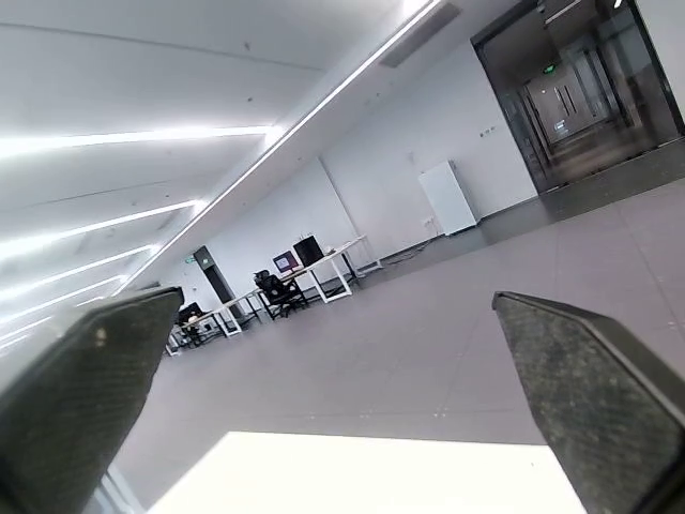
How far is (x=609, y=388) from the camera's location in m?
0.056

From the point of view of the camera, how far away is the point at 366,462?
0.471m

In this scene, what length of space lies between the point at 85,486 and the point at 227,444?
0.796 metres

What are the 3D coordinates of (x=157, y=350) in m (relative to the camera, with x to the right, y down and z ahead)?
(-0.047, 0.019, 0.083)

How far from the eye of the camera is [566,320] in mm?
66

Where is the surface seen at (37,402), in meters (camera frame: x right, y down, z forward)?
(-0.046, 0.019, 0.049)

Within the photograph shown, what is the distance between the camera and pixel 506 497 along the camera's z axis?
0.323 meters

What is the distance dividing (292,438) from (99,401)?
25.36 inches

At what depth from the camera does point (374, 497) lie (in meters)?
0.404

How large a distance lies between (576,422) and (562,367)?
0.010 meters

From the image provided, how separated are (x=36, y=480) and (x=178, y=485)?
793 mm

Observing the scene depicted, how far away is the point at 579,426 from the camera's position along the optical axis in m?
0.064

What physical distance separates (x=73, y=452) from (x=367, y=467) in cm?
47.8

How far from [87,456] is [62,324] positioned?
0.080ft

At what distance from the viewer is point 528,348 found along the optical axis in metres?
0.081

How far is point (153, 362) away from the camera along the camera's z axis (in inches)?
3.20

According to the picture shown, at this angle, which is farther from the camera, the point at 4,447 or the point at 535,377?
the point at 535,377

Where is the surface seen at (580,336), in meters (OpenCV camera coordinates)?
(0.046, 0.012, 0.062)

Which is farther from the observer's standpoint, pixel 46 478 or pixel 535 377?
pixel 535 377

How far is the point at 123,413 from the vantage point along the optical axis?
69 millimetres
